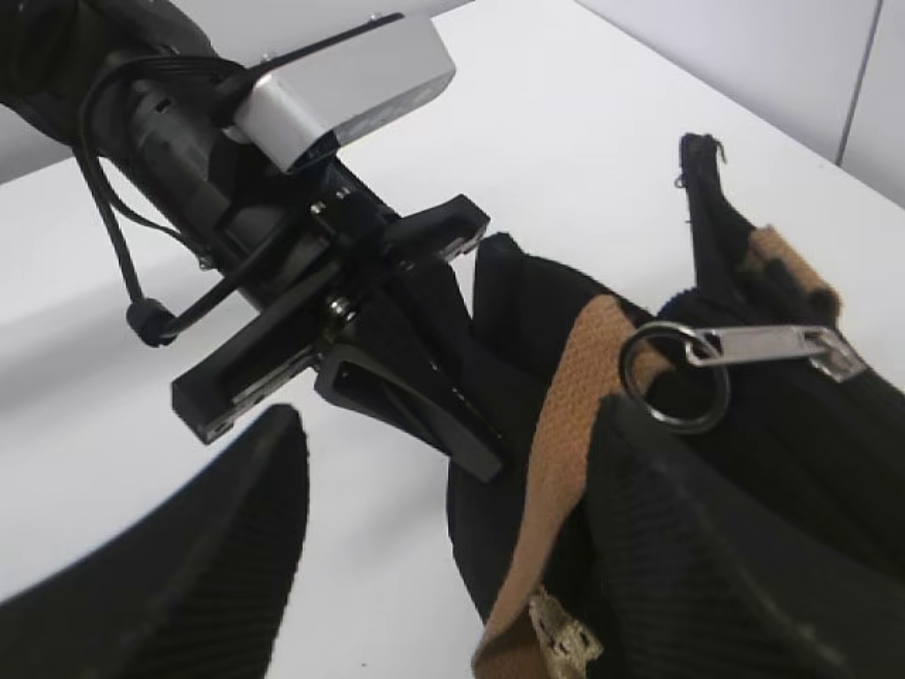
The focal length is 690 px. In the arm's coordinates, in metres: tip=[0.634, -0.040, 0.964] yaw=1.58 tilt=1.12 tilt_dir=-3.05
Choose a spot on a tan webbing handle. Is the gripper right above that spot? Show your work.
Tan webbing handle: at (564, 440)
Going straight down, the gripper lands at: (509, 648)
Gap right in the picture ≈ 0.023 m
Gap up in the picture ≈ 0.032 m
Picture right, in the arm's axes = (cos(yaw), sin(yaw)) = (cos(1.58), sin(1.58)) = (-0.009, 1.000)
Picture up, in the arm's axes = (-sin(yaw), cos(yaw)) = (-1.000, -0.009)
Move = gap right × picture right + gap up × picture up = 0.023 × (-0.009, 1.000) + 0.032 × (-1.000, -0.009) = (-0.032, 0.023) m
Goal = tip + move = (0.634, -0.040) + (-0.032, 0.023) = (0.602, -0.017) m
Distance to move = √((-0.032)² + 0.023²) = 0.039 m
Lined up (within 0.02 m)? 0.039 ≥ 0.02, so no
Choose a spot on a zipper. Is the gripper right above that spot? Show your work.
Zipper: at (771, 343)
Going straight down, the gripper lands at: (509, 648)
Gap right in the picture ≈ 0.066 m
Gap up in the picture ≈ 0.028 m
Picture right, in the arm's axes = (cos(yaw), sin(yaw)) = (cos(1.58), sin(1.58)) = (-0.009, 1.000)
Picture up, in the arm's axes = (-sin(yaw), cos(yaw)) = (-1.000, -0.009)
Move = gap right × picture right + gap up × picture up = 0.066 × (-0.009, 1.000) + 0.028 × (-1.000, -0.009) = (-0.029, 0.066) m
Goal = tip + move = (0.634, -0.040) + (-0.029, 0.066) = (0.605, 0.026) m
Distance to move = √((-0.029)² + 0.066²) = 0.072 m
Lined up (within 0.02 m)? 0.072 ≥ 0.02, so no
